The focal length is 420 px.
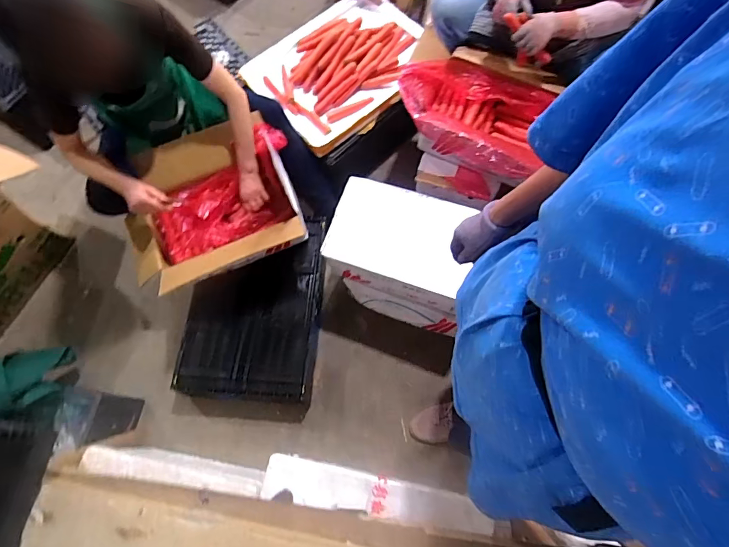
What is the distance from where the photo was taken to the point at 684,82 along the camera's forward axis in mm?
229

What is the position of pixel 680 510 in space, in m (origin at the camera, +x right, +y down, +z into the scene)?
(0.159, 0.119, 0.212)

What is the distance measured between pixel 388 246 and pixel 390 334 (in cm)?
32.2

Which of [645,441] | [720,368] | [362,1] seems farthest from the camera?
[362,1]

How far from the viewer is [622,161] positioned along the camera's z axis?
0.247 metres

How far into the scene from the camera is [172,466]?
99.7 cm

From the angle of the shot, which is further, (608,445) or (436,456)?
(436,456)

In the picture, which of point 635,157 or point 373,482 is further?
point 373,482

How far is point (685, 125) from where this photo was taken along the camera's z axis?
8.38 inches

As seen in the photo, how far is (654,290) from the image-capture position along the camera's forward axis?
218 millimetres

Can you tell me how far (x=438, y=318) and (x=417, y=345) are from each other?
0.456ft

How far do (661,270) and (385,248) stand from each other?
89.9 centimetres

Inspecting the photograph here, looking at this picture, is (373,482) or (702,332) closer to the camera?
(702,332)

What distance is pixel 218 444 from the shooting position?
119.5 cm

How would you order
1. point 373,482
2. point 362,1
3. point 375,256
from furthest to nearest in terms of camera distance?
1. point 362,1
2. point 375,256
3. point 373,482

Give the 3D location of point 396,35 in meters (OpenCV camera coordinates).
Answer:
(0.106, -0.797, 1.406)

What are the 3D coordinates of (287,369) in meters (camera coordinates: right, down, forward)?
(-0.218, 0.271, 1.184)

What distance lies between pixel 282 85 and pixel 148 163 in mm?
494

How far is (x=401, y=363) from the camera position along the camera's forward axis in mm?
1275

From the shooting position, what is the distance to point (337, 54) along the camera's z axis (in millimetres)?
1349

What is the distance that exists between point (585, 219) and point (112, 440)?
1.266m

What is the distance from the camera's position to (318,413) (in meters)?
1.223

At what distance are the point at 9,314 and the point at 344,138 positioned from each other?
3.964 feet
